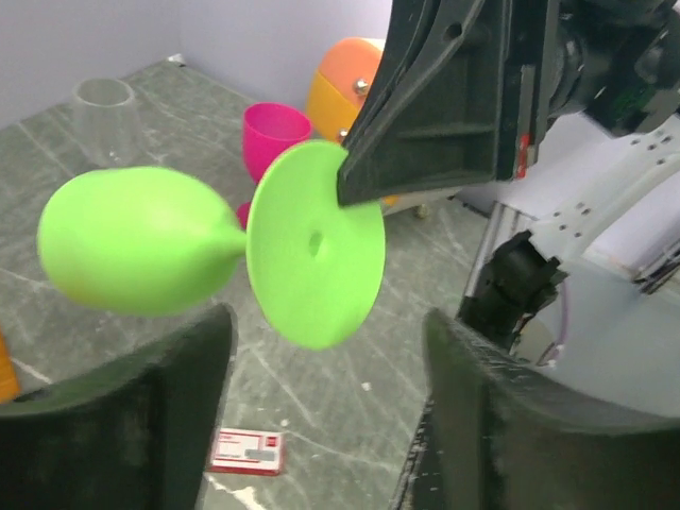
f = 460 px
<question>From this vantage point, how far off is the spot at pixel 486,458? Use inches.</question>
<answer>The depth is 3.2 inches.</answer>
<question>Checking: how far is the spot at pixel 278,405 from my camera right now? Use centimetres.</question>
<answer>I'd say 49.4 centimetres.</answer>
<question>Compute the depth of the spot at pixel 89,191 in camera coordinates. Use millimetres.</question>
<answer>Looks like 220 millimetres.</answer>
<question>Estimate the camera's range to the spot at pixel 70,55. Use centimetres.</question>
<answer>Roughly 71.6 centimetres.</answer>
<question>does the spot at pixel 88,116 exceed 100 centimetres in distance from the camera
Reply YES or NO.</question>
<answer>NO</answer>
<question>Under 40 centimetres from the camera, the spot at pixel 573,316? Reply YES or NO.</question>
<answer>NO</answer>
